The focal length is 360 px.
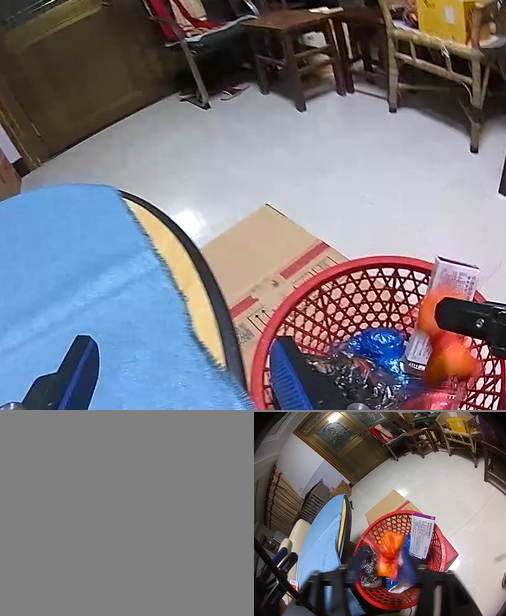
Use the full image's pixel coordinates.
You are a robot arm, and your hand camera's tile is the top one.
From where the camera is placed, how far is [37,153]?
7.281 ft

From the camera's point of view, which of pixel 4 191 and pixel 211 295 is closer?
pixel 211 295

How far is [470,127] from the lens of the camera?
5.027 feet

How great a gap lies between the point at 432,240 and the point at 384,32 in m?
1.125

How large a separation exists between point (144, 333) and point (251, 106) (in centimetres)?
197.2

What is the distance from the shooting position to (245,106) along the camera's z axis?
216.7 cm

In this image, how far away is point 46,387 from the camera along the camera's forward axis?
0.074 meters

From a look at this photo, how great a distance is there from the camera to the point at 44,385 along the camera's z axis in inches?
2.94

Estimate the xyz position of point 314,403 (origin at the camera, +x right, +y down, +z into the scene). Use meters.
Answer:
(0.018, 0.051, 0.082)

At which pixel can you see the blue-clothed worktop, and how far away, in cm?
(67,318), 37.0 cm

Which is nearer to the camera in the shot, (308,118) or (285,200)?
(285,200)

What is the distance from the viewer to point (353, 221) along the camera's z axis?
1.232 metres

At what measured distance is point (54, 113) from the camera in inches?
87.47

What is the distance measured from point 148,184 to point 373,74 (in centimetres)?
148.4

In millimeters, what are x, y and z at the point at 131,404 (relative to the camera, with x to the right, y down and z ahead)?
(-98, 170, 255)

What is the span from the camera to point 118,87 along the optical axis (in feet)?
7.970

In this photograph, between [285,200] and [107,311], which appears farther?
[285,200]

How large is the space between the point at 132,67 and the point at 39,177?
1.070m
